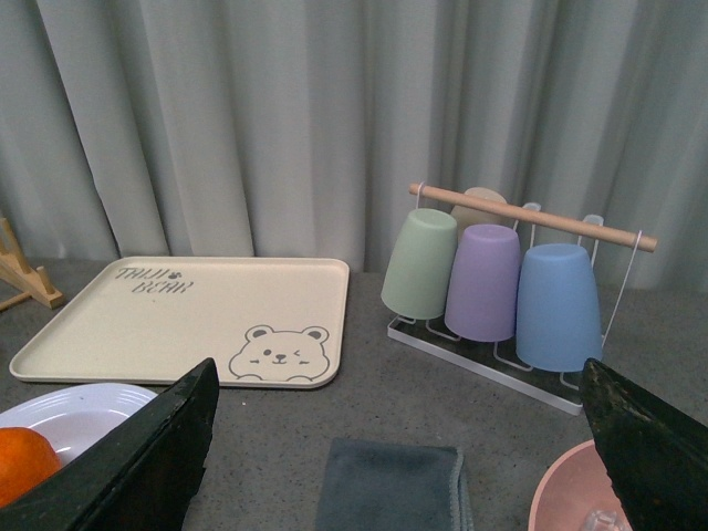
the move, not forward, that aims the claw at the plate near 74,415 in centimetres? Left by 27.7 cm, then down by 26.0 cm.
The gripper needs to line up with the cup rack near 495,362; what side-to-side move does that take in centimetres? Right by 14.8 cm.
how far is the cup rack near 495,362 in front of gripper along the direction its pointing
I need it in centimetres. Roughly 29.9 cm.
Which way, and how far, should the hand shift sideways to be centered on the orange near 28,456 in centimetres? Left by 26.0 cm.
Can you tell me the distance from the gripper's fingers to the grey cloth near 382,486 in centimetres? Roughly 30.7 cm.
How far ahead along the tool axis is the orange near 28,456 from the TCP in centimetres? Roughly 14.3 cm.
